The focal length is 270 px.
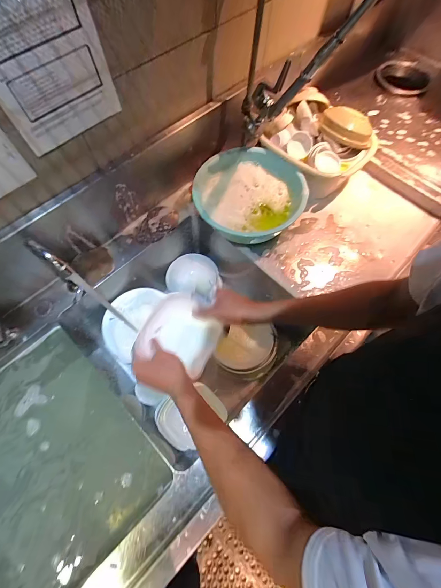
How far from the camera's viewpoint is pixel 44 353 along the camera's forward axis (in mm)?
733

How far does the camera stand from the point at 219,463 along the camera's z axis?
0.37 meters

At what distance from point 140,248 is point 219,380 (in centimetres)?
52.6

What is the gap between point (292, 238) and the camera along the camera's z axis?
2.753ft

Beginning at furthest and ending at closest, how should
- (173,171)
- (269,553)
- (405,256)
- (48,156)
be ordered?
1. (173,171)
2. (405,256)
3. (48,156)
4. (269,553)

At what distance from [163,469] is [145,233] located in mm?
660

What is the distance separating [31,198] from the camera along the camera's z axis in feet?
1.96

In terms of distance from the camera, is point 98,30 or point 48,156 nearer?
point 98,30

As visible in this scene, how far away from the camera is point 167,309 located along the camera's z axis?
0.56 metres

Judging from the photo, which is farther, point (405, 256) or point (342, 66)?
point (342, 66)

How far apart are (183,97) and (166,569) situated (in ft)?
3.60

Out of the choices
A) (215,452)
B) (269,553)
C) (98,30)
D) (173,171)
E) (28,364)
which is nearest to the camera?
(269,553)

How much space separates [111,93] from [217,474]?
736mm

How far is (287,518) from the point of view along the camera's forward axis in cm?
31.4

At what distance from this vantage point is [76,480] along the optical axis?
639 millimetres

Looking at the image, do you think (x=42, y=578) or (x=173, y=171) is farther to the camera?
(x=173, y=171)

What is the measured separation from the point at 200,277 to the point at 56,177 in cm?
55.2

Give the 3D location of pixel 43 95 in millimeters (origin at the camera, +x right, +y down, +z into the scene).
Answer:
(-317, -356, 485)

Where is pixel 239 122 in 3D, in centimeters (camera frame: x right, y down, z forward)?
(6.5, -57.3, 90.4)

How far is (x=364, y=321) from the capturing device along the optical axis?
19.56 inches

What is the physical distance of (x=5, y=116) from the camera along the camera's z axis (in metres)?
0.47

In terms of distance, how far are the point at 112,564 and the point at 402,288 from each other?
30.52 inches

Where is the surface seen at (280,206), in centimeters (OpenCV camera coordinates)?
(18.0, -26.2, 80.3)
